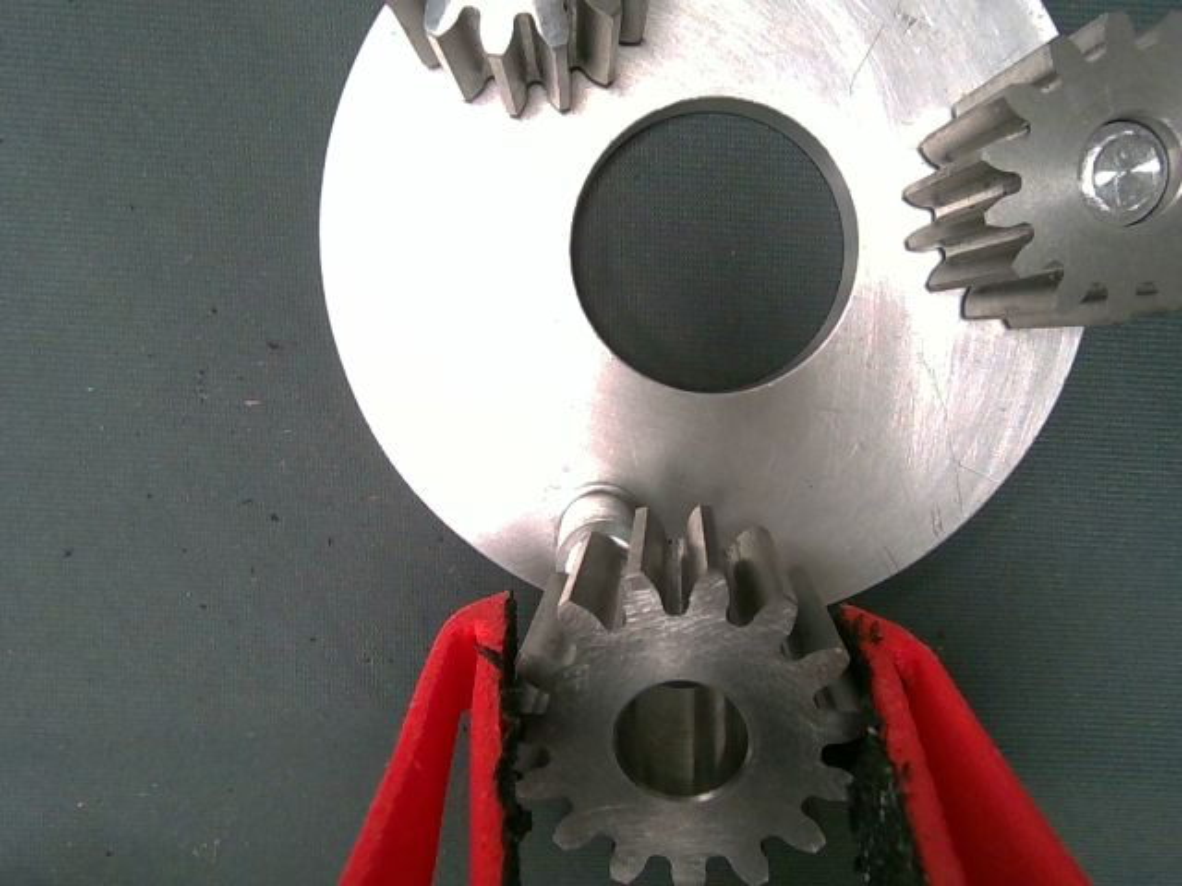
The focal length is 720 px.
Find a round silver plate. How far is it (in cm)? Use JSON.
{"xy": [868, 451], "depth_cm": 13.5}
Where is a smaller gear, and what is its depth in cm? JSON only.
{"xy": [1048, 194], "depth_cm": 10.2}
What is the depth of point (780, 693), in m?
0.078
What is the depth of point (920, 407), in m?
0.134
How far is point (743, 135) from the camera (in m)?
0.132
